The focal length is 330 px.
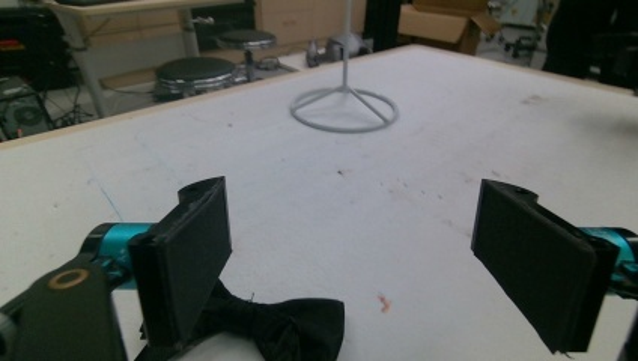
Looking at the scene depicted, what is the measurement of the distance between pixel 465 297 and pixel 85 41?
72.02 inches

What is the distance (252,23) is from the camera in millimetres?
2615

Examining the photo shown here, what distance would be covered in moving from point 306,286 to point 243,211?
0.282ft

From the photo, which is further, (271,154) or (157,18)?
(157,18)

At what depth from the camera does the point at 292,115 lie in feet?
1.33

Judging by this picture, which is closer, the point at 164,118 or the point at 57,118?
the point at 164,118

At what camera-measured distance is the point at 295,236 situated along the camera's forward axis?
0.23 m

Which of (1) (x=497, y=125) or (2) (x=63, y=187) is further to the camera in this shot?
(1) (x=497, y=125)

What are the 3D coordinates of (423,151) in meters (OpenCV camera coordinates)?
(0.108, -0.030, 0.337)

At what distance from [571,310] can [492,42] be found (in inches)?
160.16

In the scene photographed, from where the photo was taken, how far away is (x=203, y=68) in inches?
50.47

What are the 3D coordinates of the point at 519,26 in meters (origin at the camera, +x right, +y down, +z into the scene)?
(2.343, -1.804, 3.783)

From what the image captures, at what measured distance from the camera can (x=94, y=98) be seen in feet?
5.14

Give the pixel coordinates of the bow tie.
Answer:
(282,322)

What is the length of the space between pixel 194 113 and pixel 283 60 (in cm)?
261.3

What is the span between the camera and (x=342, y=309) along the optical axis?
0.17 m

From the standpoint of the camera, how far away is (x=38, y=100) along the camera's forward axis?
1.28 meters

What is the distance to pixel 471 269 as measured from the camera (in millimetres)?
211
